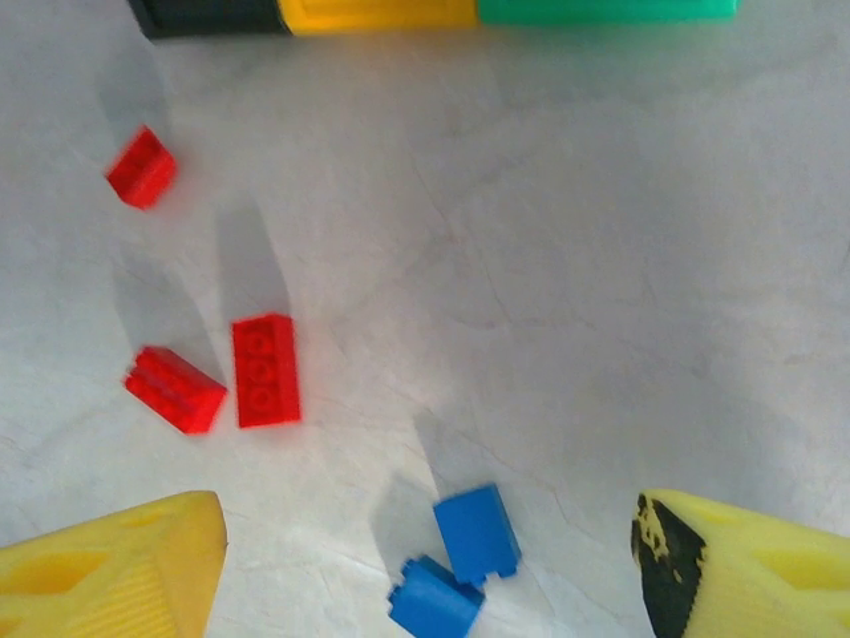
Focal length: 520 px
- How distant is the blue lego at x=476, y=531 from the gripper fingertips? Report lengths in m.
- About 0.176 m
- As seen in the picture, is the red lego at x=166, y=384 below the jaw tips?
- No
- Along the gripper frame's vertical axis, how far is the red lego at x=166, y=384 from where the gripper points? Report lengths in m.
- Down by 0.105 m
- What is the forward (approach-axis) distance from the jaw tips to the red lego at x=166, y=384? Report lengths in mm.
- About 202 mm
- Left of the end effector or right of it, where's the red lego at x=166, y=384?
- Left
